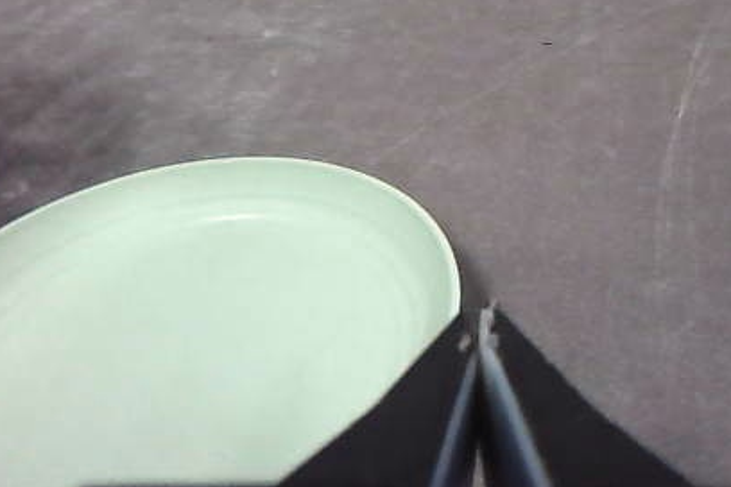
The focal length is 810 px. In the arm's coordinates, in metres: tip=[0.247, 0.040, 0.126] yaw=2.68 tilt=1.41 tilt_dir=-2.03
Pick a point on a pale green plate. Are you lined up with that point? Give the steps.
Pale green plate: pixel (181, 324)
Spot straight below the gripper: below the picture
Offset right in the picture ≈ -0.114 m
Offset up in the picture ≈ 0.132 m
Picture right, in the arm's axes = (cos(yaw), sin(yaw)) = (cos(2.68), sin(2.68)) = (-0.895, 0.445)
Picture up, in the arm's axes = (-sin(yaw), cos(yaw)) = (-0.445, -0.895)
Move = offset right × picture right + offset up × picture up = -0.114 × (-0.895, 0.445) + 0.132 × (-0.445, -0.895) = (0.043, -0.169) m
Goal = tip + move = (0.247, 0.040) + (0.043, -0.169) = (0.290, -0.129) m
Length of the move = √(0.043² + (-0.169)²) = 0.174 m
Lined up (within 0.02 m)? 0.174 ≥ 0.02, so no
